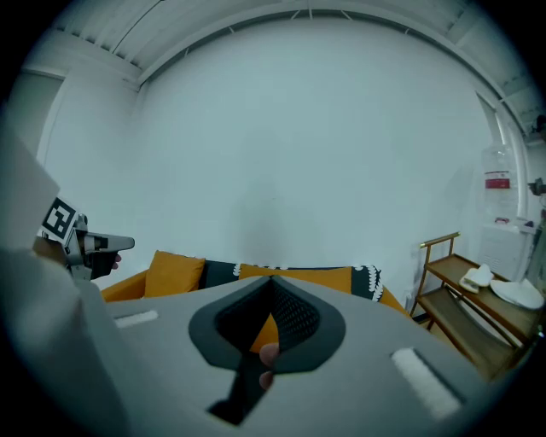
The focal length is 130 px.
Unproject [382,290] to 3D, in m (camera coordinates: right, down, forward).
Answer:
(0.533, 0.387, 0.462)

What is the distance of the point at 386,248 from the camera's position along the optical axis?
53.6 cm

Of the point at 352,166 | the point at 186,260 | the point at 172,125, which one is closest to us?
the point at 352,166

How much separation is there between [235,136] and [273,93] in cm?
33.9

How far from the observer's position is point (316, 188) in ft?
1.936

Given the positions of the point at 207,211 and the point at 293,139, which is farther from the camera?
the point at 207,211

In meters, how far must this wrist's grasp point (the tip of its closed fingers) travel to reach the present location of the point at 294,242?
0.550

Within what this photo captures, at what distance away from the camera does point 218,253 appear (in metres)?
0.731

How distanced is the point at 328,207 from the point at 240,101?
0.794m

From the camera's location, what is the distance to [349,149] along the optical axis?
1.757 feet

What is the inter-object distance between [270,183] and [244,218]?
0.229 metres

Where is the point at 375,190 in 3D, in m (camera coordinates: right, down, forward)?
(0.493, -0.103, 0.526)

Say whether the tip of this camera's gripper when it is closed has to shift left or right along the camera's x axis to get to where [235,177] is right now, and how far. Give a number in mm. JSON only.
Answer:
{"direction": "left", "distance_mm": 206}

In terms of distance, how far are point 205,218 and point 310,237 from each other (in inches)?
24.32

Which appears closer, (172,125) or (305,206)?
(305,206)

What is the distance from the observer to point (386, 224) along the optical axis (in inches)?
20.77

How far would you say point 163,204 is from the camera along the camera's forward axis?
812 mm

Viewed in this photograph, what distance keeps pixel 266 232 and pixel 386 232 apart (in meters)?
0.628

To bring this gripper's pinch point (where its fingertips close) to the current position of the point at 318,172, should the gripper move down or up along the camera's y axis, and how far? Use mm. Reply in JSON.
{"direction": "up", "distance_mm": 240}

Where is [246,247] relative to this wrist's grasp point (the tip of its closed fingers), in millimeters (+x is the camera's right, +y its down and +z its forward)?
(-149, 142, 584)

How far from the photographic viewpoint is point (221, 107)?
0.647 meters

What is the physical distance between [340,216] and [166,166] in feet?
3.948

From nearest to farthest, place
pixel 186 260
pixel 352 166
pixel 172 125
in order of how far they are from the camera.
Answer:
pixel 352 166
pixel 186 260
pixel 172 125

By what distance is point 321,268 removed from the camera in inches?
24.25

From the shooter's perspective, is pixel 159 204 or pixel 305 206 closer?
pixel 305 206

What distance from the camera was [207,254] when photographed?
2.459 feet

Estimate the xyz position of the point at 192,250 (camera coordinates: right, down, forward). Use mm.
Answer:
(-558, 263, 774)
